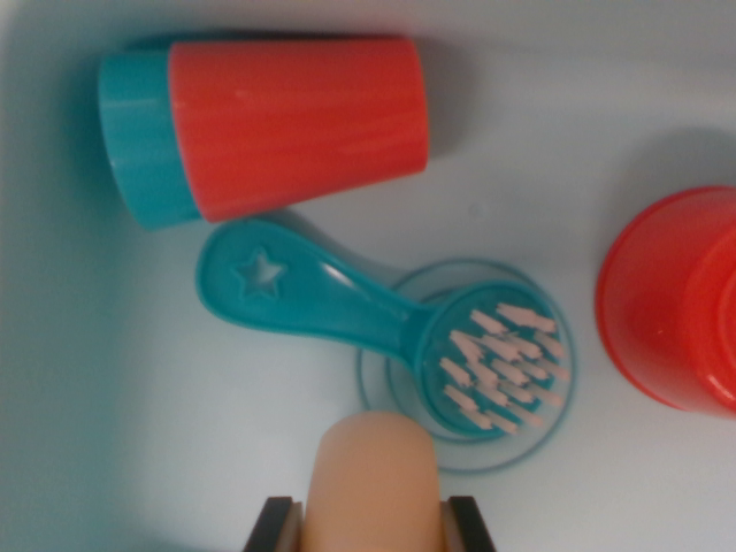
The camera's distance to pixel (186, 250) comes out to 7.3in.
From the viewpoint of this photo, pixel (167, 476) is 7.6in away.
The estimated depth of pixel (139, 327) from the camera is 7.4in.
The image puts pixel (284, 92) at a depth of 6.1in.
In this image, the depth of pixel (47, 280) is roughly 6.0in.
In the real scene, pixel (47, 280) and pixel (687, 422) are separated by 6.5in, point to point.
A string stretched from pixel (186, 250) to pixel (139, 327) would measure 0.9in.
